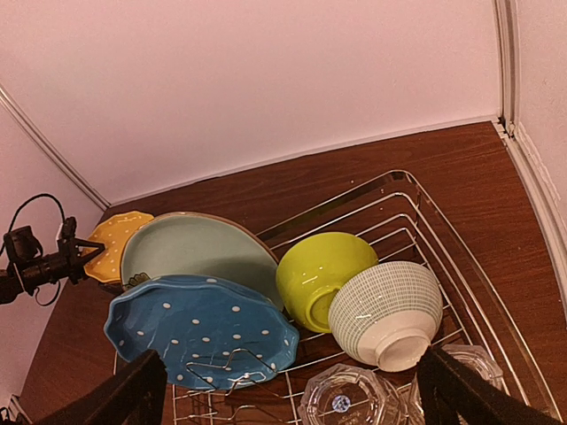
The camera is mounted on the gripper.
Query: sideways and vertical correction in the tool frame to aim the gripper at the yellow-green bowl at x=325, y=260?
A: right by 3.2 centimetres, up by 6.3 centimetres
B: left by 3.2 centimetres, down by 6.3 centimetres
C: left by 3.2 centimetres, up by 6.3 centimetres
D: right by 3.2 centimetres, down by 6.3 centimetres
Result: D
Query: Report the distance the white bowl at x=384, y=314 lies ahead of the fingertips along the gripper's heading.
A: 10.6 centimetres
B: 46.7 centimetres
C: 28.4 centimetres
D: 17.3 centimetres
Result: A
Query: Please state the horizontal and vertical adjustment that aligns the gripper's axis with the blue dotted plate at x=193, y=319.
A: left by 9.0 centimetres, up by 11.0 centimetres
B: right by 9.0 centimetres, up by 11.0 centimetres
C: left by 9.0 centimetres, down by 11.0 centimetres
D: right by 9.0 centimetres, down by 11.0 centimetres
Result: C
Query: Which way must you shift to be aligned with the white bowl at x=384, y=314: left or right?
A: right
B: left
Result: A
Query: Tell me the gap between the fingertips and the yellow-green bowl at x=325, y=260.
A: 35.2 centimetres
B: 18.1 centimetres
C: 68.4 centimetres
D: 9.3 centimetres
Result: B
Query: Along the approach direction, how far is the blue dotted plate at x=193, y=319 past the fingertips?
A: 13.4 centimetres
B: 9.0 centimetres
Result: A
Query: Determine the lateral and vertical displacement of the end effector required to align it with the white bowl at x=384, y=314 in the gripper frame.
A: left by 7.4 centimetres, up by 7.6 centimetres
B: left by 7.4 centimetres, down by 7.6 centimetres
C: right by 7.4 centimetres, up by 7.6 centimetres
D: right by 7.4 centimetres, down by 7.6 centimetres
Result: D
